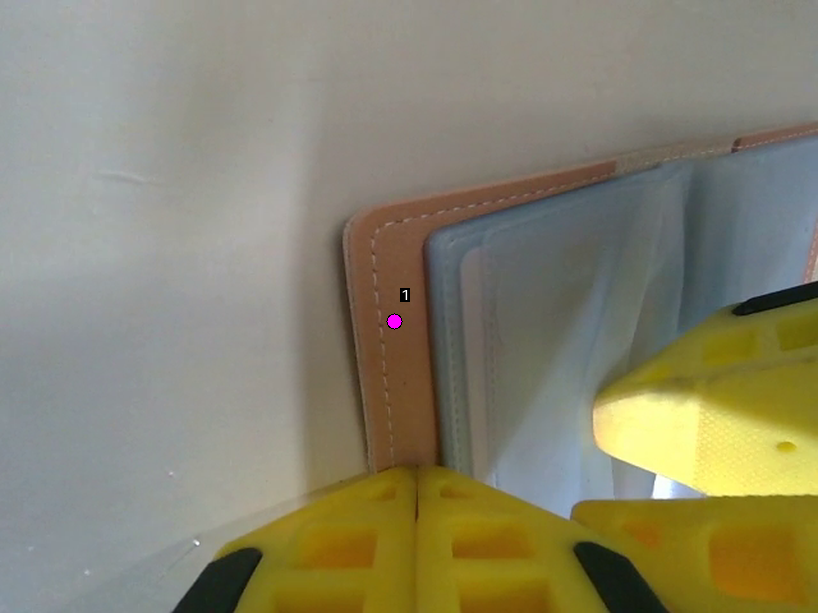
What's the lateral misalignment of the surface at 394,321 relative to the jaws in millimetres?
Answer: 4 mm to the left
